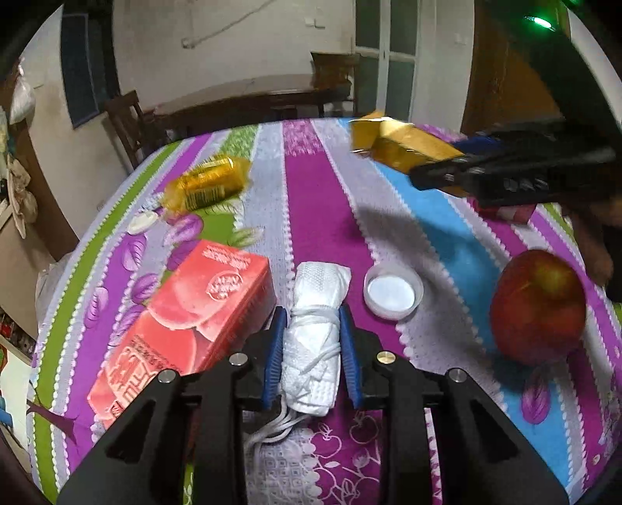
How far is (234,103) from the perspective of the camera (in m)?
0.79

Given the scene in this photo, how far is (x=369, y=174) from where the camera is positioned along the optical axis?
10.95 inches

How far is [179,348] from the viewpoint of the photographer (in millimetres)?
95

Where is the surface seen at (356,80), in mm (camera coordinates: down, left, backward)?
(-1641, -391, -1724)

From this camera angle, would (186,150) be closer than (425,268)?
No

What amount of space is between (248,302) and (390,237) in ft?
0.44

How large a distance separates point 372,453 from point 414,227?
0.19 metres

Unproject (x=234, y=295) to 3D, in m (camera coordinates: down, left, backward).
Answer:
(0.019, 0.040, -0.116)

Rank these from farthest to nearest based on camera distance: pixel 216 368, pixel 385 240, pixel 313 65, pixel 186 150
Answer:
pixel 313 65 → pixel 186 150 → pixel 385 240 → pixel 216 368

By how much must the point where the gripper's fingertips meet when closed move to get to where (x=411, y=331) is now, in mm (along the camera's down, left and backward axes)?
(12, -62, -8)

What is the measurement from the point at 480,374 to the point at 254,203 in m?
0.25

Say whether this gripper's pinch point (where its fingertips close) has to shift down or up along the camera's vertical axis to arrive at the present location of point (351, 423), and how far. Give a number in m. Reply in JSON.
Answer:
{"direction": "down", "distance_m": 0.051}

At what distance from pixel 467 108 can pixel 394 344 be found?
220.8 centimetres

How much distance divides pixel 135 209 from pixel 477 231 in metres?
0.41

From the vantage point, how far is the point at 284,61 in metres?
1.50

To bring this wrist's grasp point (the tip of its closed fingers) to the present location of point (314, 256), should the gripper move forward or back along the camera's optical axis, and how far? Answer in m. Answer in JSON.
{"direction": "forward", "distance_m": 0.054}

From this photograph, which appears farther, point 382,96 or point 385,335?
point 382,96

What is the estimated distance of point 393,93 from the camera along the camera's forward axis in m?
1.89

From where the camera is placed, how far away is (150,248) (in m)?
0.20

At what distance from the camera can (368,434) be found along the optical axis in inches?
3.83

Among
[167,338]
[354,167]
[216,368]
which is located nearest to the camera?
[216,368]

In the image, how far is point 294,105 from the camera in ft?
2.78

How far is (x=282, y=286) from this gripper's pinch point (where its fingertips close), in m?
0.04

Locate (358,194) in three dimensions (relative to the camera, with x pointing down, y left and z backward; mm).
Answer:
(-68, -47, -245)

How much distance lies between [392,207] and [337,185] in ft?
0.22

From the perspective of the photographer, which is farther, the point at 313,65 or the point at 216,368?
the point at 313,65

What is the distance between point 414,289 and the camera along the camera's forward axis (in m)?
0.16
